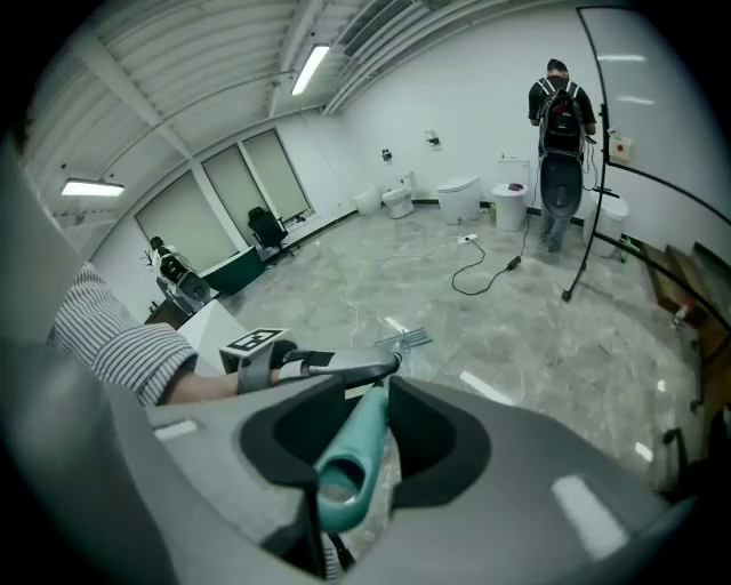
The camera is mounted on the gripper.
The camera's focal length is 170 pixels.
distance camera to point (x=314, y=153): 126 inches
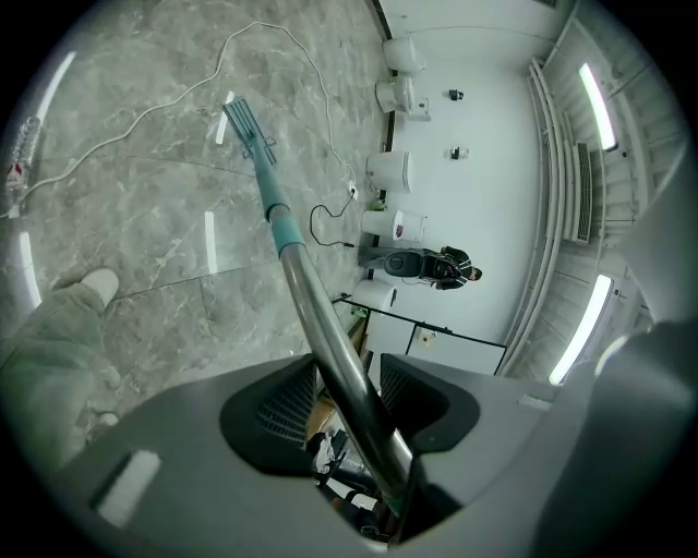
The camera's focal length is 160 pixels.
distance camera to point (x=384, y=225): 73 inches
